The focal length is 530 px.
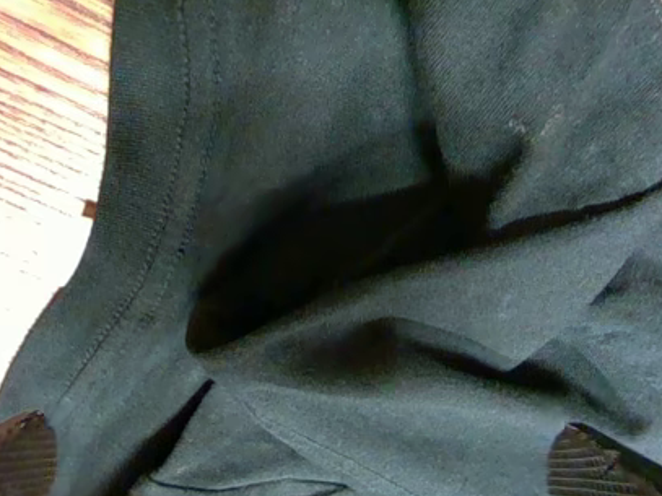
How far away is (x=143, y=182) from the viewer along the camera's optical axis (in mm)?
140

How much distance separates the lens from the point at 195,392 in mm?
177

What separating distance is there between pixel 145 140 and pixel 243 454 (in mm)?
116

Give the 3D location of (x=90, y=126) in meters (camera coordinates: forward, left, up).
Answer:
(0.135, 0.063, 0.032)

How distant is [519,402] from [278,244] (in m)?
0.098

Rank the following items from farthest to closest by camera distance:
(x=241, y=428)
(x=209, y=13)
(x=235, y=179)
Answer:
(x=241, y=428) → (x=235, y=179) → (x=209, y=13)

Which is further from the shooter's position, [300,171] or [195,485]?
[195,485]

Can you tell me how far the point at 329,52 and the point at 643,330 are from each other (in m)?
0.137

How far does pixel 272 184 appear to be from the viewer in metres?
0.144

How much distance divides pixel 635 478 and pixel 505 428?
0.119 metres

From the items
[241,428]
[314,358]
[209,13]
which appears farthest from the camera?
[241,428]

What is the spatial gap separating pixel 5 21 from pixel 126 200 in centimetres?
5.1

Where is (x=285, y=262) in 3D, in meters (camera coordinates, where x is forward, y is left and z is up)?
(0.155, 0.014, -0.004)

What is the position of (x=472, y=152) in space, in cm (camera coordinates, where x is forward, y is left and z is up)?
(13.9, -3.6, 2.5)

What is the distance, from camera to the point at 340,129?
137 millimetres

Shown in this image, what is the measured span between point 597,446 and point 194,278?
4.39 inches

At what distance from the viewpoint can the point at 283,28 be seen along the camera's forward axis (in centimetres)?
12.3

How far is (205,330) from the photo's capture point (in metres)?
0.161

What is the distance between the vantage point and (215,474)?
0.191m

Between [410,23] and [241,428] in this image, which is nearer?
[410,23]

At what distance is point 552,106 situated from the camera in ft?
0.440

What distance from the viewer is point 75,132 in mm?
136

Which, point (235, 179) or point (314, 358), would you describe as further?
point (314, 358)
